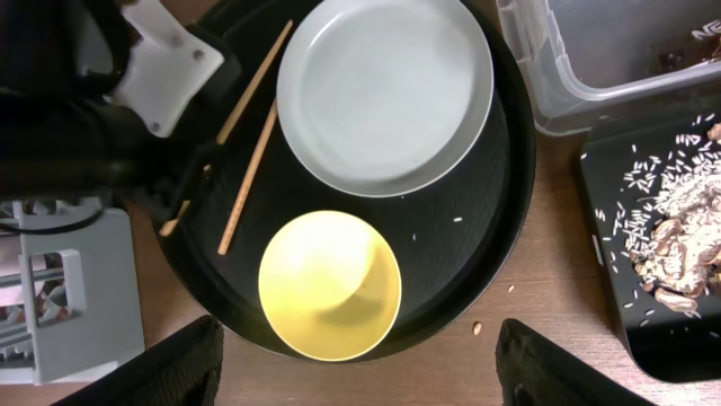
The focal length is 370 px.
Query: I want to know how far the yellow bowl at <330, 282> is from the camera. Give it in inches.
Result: About 12.9 inches.
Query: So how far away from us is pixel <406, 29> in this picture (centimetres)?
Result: It's roughly 32.0 centimetres from the lens.
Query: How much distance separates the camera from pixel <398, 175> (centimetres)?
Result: Maybe 32.2 centimetres.
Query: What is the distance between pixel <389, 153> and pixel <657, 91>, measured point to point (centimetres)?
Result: 20.4 centimetres
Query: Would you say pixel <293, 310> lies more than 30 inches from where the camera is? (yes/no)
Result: No
